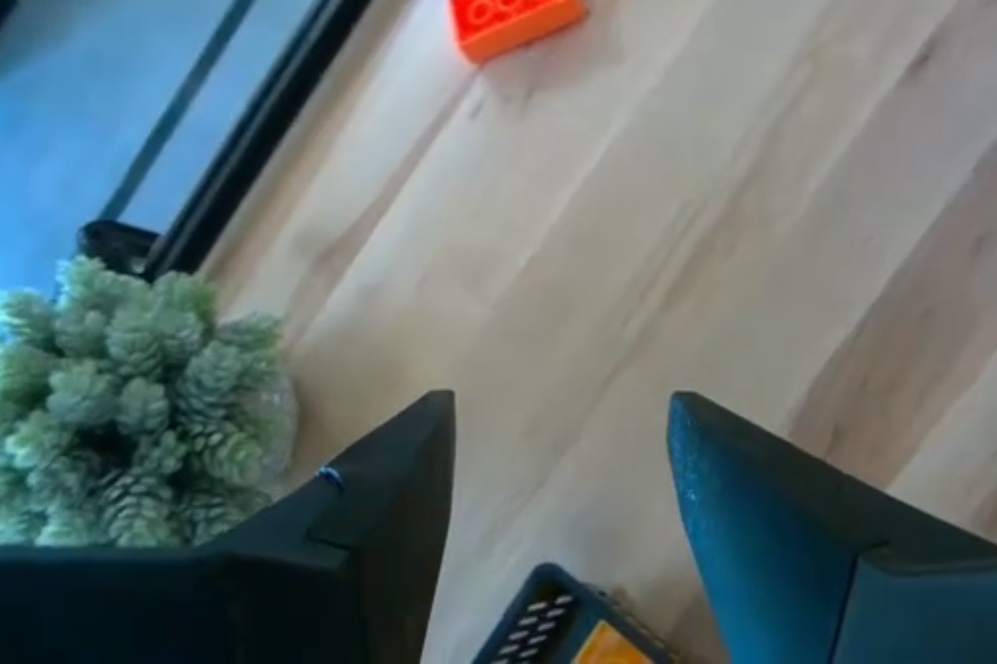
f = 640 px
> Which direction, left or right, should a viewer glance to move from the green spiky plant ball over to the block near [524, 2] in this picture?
right
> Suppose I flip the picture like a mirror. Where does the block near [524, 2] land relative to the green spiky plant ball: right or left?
left
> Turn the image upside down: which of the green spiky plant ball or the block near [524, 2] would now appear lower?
the block
